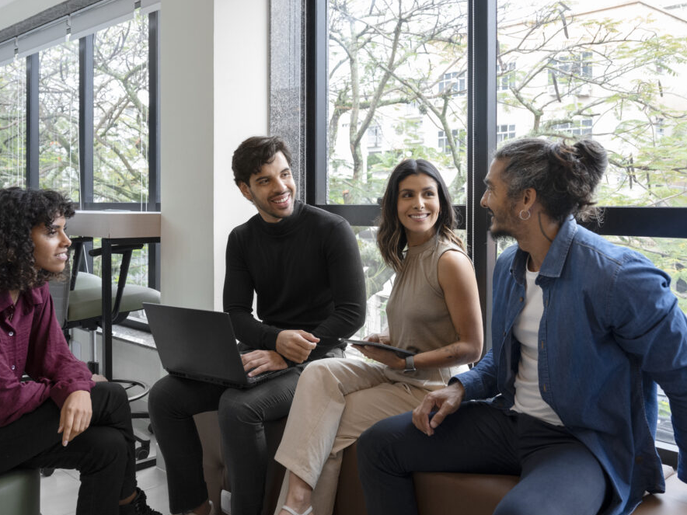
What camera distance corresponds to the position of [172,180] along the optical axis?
2938 mm

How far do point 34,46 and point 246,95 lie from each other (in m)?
2.74

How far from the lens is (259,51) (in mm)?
2896

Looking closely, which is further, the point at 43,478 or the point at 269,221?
the point at 43,478

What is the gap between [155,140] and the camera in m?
3.91

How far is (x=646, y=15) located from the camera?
1911mm

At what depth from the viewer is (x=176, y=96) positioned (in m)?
2.91

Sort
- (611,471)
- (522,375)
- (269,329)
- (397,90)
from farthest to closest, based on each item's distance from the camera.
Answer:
1. (397,90)
2. (269,329)
3. (522,375)
4. (611,471)

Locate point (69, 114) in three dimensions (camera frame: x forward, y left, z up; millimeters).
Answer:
(4698, 1870, 981)

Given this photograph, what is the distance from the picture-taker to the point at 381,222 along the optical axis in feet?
6.88

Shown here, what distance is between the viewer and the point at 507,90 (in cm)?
229

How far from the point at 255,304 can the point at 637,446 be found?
1.75 m

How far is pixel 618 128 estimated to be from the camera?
1.98 meters

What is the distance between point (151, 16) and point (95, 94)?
808 mm

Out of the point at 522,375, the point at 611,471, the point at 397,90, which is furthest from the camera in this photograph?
the point at 397,90

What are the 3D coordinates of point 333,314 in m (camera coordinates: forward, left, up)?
(2.19, 0.03, -0.19)

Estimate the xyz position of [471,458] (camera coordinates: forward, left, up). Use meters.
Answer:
(1.65, -0.32, -0.50)

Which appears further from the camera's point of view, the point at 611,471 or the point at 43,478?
the point at 43,478

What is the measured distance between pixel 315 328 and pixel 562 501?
41.7 inches

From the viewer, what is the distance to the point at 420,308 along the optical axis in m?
1.94

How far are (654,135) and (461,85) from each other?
76 cm

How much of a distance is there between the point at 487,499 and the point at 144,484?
1668 mm

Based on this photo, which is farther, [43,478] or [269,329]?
[43,478]
